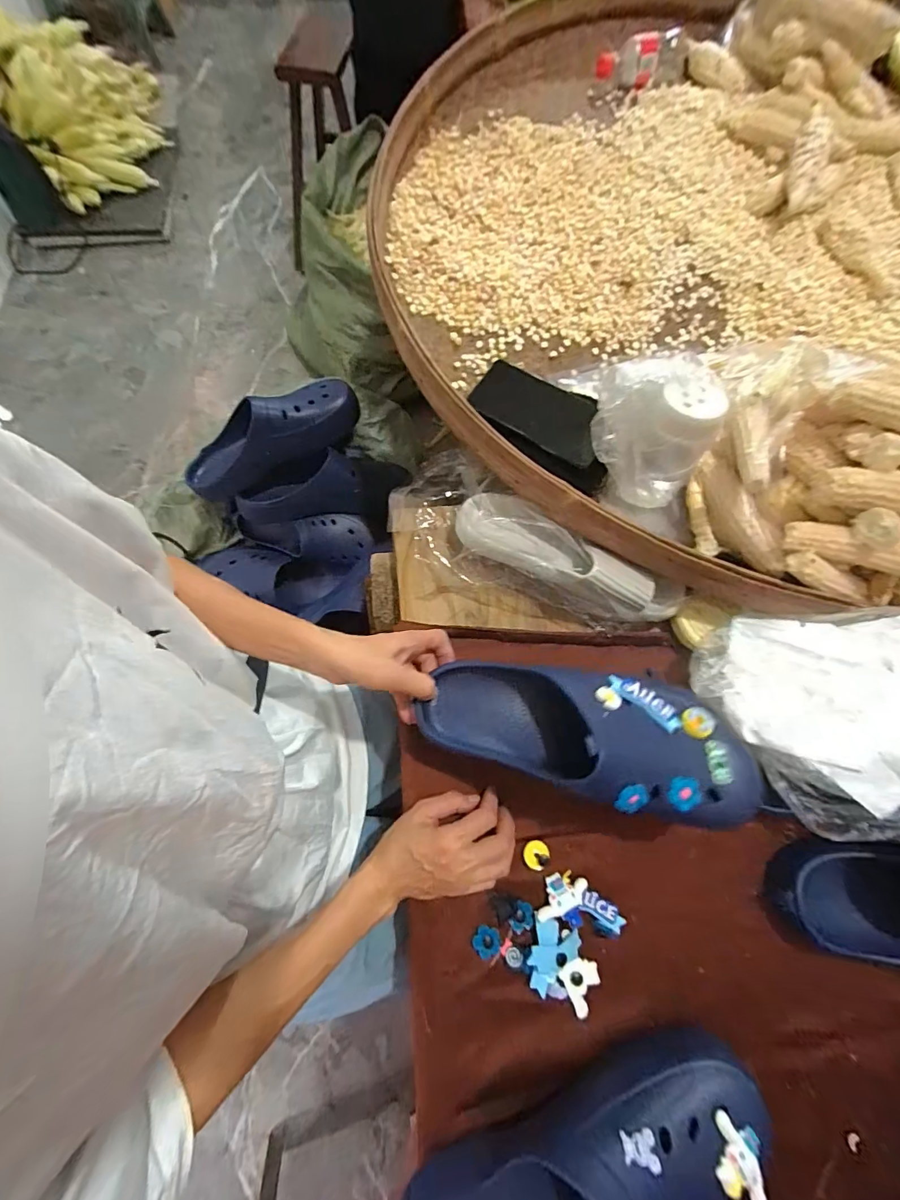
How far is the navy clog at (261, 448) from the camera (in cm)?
73.3
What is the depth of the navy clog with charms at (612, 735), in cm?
39.3
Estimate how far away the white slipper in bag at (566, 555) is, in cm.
49.0
